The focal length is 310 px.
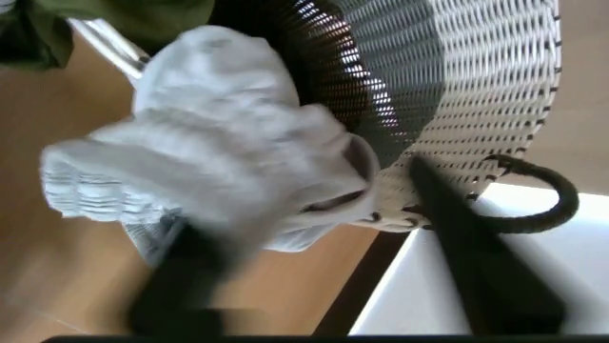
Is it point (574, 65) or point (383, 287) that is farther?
point (383, 287)

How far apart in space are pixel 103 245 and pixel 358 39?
1.956ft

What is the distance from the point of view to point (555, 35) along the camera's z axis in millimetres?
402

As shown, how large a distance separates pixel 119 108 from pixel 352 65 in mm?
441

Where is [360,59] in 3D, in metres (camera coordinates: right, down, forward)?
(0.108, -0.218, 0.606)

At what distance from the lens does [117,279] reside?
550 millimetres

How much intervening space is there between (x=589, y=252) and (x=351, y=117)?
526 millimetres

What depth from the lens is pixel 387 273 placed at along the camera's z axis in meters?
0.814

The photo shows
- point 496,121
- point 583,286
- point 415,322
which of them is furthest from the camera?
point 415,322

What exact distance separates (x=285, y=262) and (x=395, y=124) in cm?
42.0

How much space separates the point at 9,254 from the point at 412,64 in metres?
0.728

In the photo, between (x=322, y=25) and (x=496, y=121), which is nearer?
(x=496, y=121)

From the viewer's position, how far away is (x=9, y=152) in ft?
1.490

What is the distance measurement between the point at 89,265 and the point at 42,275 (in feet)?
0.212

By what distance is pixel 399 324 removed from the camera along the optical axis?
0.706 meters

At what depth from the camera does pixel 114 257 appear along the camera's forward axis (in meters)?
0.543

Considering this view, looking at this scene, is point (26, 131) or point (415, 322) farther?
point (415, 322)

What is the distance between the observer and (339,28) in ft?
1.922

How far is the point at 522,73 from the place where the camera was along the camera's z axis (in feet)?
1.415

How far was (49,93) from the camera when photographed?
47.5 cm

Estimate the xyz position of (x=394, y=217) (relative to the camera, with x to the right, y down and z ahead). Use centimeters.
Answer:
(8.2, 4.4, 28.4)

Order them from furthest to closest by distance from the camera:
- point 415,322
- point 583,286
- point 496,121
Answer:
point 415,322 > point 583,286 > point 496,121

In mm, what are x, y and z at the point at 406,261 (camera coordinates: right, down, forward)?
(268, 240, 809)
